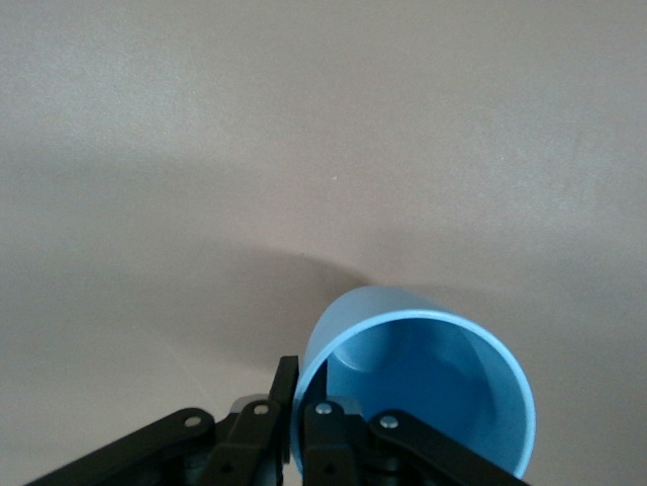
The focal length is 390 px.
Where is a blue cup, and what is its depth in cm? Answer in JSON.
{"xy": [414, 389], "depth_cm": 20.7}
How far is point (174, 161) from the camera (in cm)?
22.7
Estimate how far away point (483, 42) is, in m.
0.211
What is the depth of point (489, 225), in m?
0.228
